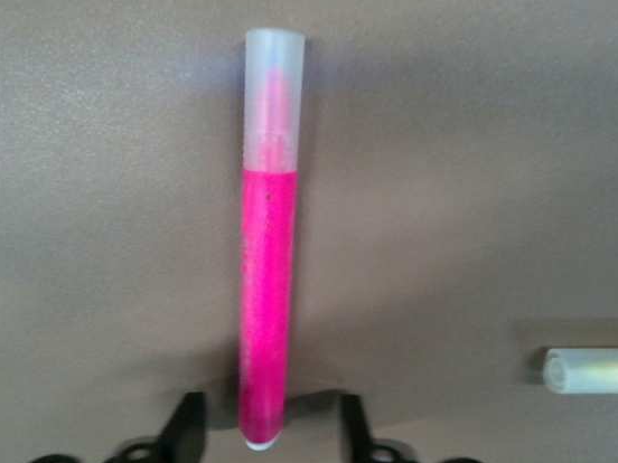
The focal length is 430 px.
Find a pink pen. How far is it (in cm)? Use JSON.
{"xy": [274, 52], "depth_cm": 10.9}
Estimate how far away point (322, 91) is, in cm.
12.2
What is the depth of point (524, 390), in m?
0.156
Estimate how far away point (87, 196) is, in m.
0.133
